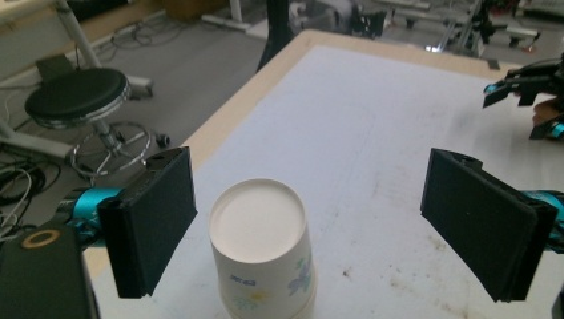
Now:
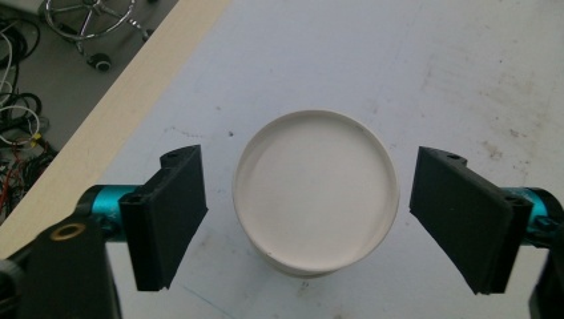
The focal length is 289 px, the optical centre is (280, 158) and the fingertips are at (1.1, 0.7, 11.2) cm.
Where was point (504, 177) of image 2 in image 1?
[452, 265]
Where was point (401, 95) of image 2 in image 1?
[356, 201]
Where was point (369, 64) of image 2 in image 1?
[329, 180]
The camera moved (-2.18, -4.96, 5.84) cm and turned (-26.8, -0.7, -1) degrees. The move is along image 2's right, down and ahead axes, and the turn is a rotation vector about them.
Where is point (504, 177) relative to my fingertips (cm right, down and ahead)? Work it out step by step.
In image 1: (452, 265)
Lens distortion: small
Without the rotation = (452, 265) rotated by (26.8, 0.7, 1) degrees = (446, 128)
Disparity in x = 446 - 504 = -58 px
Pixels from centre = 446 - 280 = 166 px
Depth = (focal length * move right - pixels from centre * move ahead) / disparity = (289 * (-2.18) - 166 * 5.84) / (-58) = (-630.02 - 969.44) / (-58) = -1599.46 / (-58) = 27.6 cm
Right of the camera ~ 21.7 cm
Down from the camera ~ 1.8 cm
From the fingertips = (right, down, depth) - fingertips = (21.7, 1.8, 27.6) - (1.1, 0.7, 11.2) = (20.6, 1.1, 16.4) cm
Between the fingers? no
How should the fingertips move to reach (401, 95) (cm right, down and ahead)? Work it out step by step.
In image 1: (356, 201)
Lens distortion: small
Without the rotation = (356, 201) rotated by (26.8, 0.7, 1) degrees = (363, 64)
Disparity in x = 363 - 401 = -38 px
Pixels from centre = 363 - 280 = 83 px
Depth = (focal length * move right - pixels from centre * move ahead) / disparity = (289 * (-2.18) - 83 * 5.84) / (-38) = (-630.02 - 484.72) / (-38) = -1114.74 / (-38) = 29.3 cm
Right of the camera = (x - centre x) * depth / focal length = (401 - 280) * 29.3 / 289 = 12.3 cm
Down from the camera = (y - centre y) * depth / focal length = (95 - 158) * 29.3 / 289 = -6.4 cm
From the fingertips = (right, down, depth) - fingertips = (12.3, -6.4, 29.3) - (1.1, 0.7, 11.2) = (11.2, -7.1, 18.1) cm
Between the fingers? no
